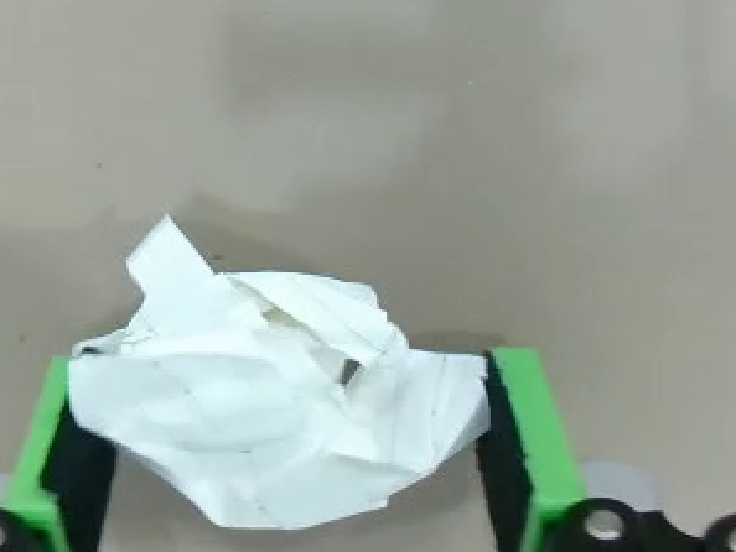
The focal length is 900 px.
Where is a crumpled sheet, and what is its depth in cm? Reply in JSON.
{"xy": [249, 404], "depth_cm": 12.1}
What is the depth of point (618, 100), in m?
0.140
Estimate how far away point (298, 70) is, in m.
0.146
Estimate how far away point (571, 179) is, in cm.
14.3
